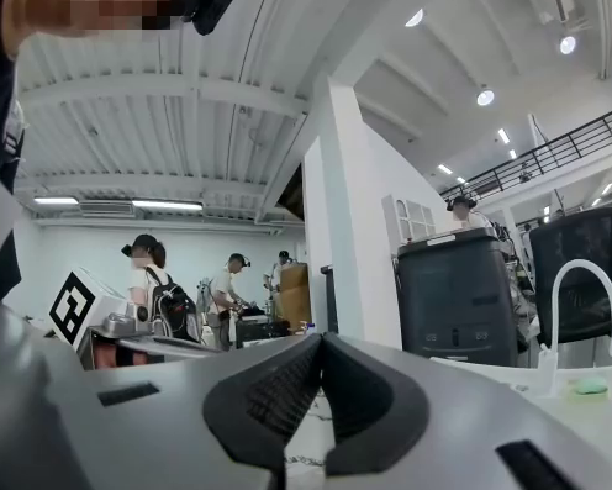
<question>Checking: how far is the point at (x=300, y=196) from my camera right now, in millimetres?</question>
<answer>3220</answer>
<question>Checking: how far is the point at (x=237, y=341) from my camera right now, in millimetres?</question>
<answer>1552</answer>
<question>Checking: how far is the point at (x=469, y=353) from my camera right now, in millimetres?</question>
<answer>573</answer>
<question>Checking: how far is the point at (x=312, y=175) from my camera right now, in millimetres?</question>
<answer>2011</answer>
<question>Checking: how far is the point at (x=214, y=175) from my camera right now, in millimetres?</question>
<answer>2702</answer>
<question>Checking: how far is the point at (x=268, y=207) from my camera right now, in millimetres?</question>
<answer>3434</answer>
